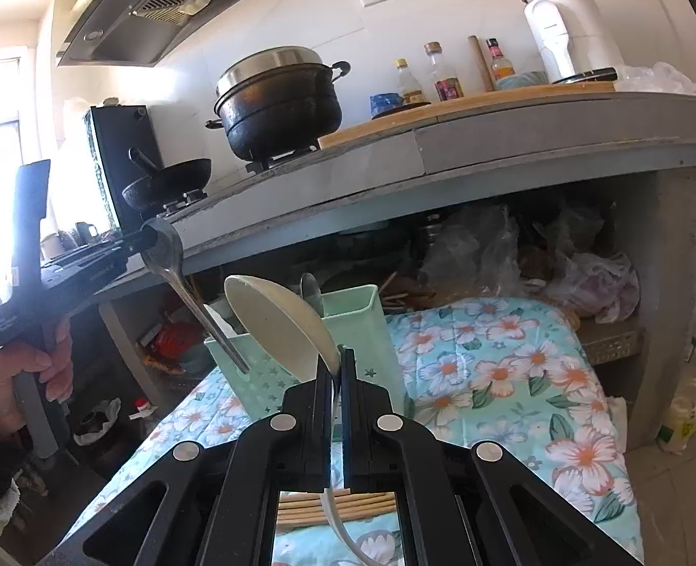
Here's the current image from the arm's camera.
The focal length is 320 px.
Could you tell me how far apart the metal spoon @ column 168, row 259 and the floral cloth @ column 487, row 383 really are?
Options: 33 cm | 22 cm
33 cm

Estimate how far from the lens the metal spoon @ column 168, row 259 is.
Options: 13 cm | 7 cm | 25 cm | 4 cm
25 cm

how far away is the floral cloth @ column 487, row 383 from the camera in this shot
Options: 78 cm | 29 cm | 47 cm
29 cm

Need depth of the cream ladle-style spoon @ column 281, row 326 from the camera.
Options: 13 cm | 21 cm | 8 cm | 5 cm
13 cm

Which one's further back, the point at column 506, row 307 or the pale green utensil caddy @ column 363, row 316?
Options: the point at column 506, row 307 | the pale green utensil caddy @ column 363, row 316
the point at column 506, row 307

